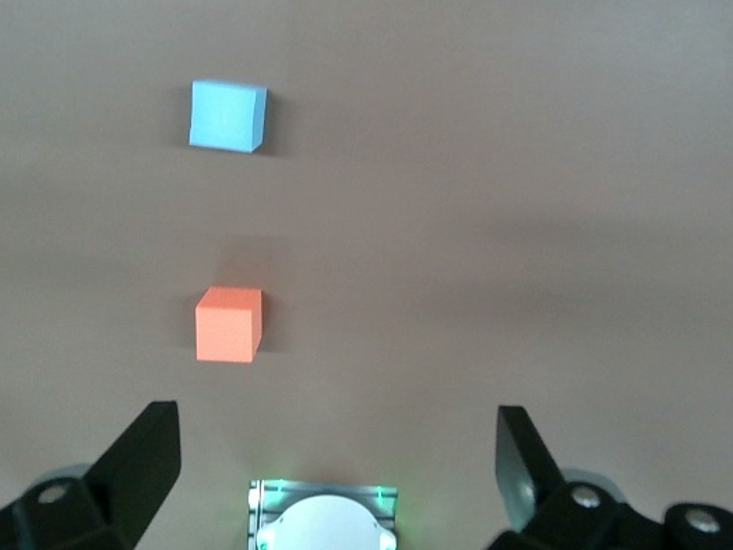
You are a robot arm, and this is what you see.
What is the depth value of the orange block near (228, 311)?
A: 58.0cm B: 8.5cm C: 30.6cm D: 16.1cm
A
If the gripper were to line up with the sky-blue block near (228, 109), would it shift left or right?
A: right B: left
B
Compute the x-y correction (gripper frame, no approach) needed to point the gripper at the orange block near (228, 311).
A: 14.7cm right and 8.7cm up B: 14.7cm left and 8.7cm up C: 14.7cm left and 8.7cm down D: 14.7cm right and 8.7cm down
C
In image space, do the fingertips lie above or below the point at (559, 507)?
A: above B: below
A
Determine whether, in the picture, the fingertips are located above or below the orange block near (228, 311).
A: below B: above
A
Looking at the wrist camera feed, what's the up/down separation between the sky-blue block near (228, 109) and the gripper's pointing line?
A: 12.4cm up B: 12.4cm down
A
